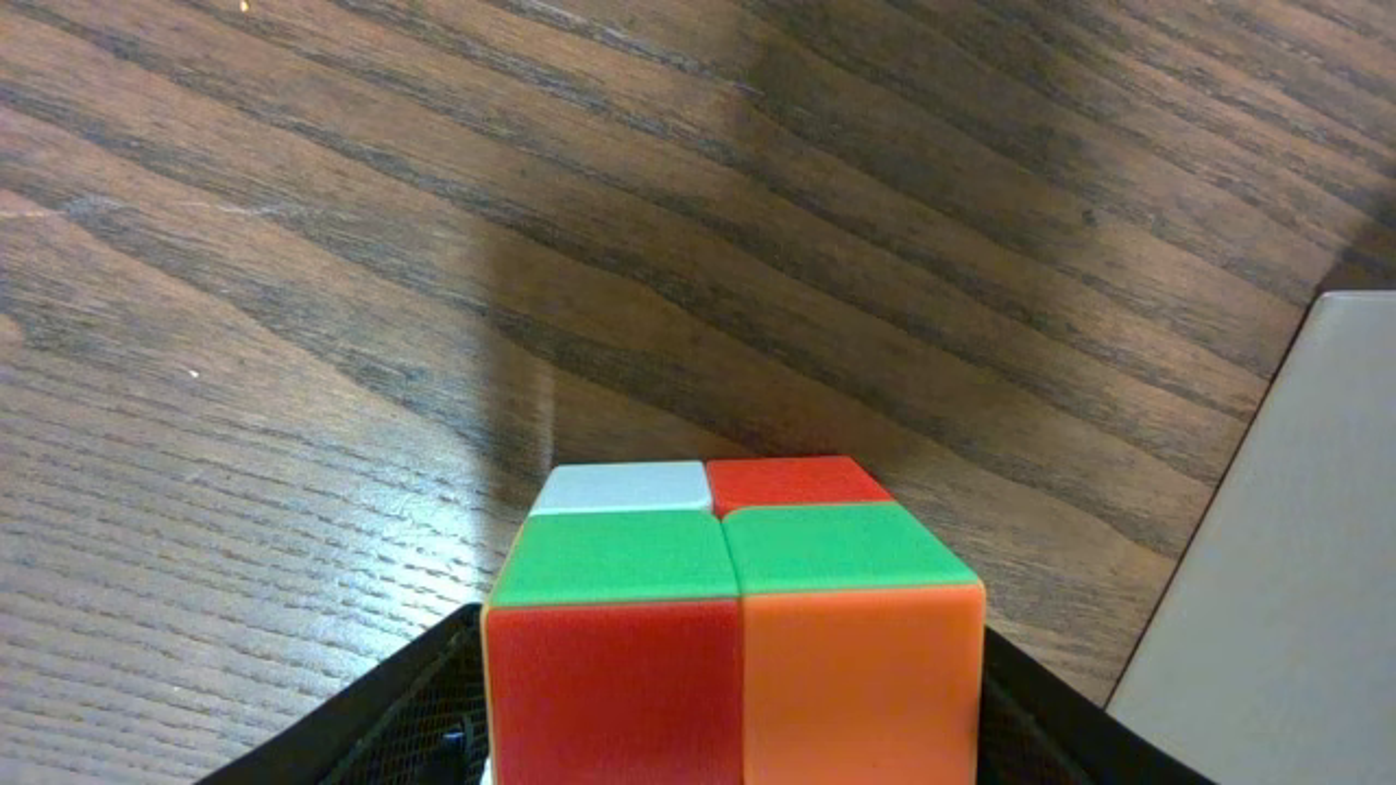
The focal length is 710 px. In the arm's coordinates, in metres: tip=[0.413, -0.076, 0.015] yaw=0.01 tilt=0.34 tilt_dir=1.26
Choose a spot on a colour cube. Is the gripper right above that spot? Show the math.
Colour cube: pixel (738, 650)
Going straight down, the gripper lands at: (696, 644)
Gap right in the picture ≈ 0.002 m
Gap up in the picture ≈ 0.011 m
Picture right, in the arm's axes = (cos(yaw), sin(yaw)) = (cos(0.01), sin(0.01)) = (1.000, 0.010)
Picture up, in the arm's axes = (-sin(yaw), cos(yaw)) = (-0.010, 1.000)
Move = gap right × picture right + gap up × picture up = 0.002 × (1.000, 0.010) + 0.011 × (-0.010, 1.000) = (0.002, 0.011) m
Goal = tip + move = (0.413, -0.076) + (0.002, 0.011) = (0.415, -0.065) m
Distance to move = √(0.002² + 0.011²) = 0.011 m
Lined up (within 0.02 m)? 0.011 < 0.02, so yes
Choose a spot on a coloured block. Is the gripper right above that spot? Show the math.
Coloured block: pixel (764, 480)
Going straight down, the gripper lands at: (696, 644)
Gap right in the picture ≈ 0.011 m
Gap up in the picture ≈ 0.020 m
Picture right, in the arm's axes = (cos(yaw), sin(yaw)) = (cos(0.01), sin(0.01)) = (1.000, 0.010)
Picture up, in the arm's axes = (-sin(yaw), cos(yaw)) = (-0.010, 1.000)
Move = gap right × picture right + gap up × picture up = 0.011 × (1.000, 0.010) + 0.020 × (-0.010, 1.000) = (0.011, 0.020) m
Goal = tip + move = (0.413, -0.076) + (0.011, 0.020) = (0.424, -0.056) m
Distance to move = √(0.011² + 0.020²) = 0.023 m
Lined up (within 0.02 m)? 0.023 ≥ 0.02, so no
